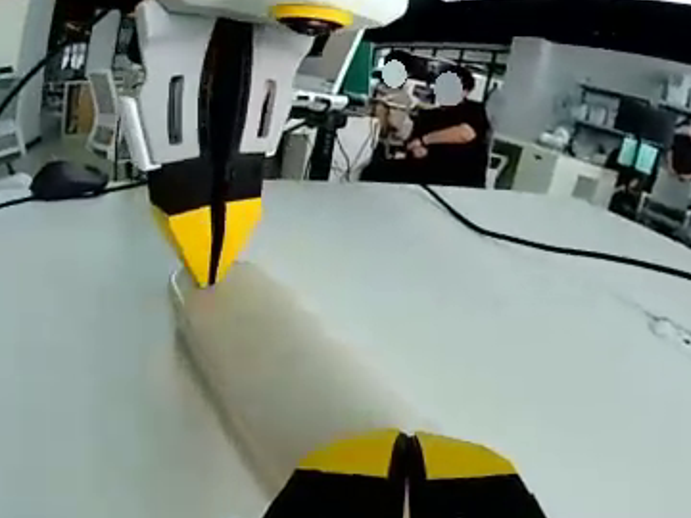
Where along the depth axis is the case near [279, 357], counting from the camera?
16.3cm from the camera.
From the camera's point of view, is point [632, 317] or the dark mouse near [68, 181] farther away?
It would be the dark mouse near [68, 181].
how far away is the case near [279, 357] from the dark mouse near [68, 181]
~36.0cm
how far away is point [336, 304] from the camera in this shot
Approximately 26.7cm.
Compute the depth of point [415, 306] in camera coordinates.
Roughly 27.9cm.
In three-dimensional space, how far apart are point [375, 152] and point [647, 154]?
263.4cm or so.
How far does the camera sit from point [309, 77]?
Depth: 54.8cm.
what depth is point [375, 152] at
Close to 223.3cm.
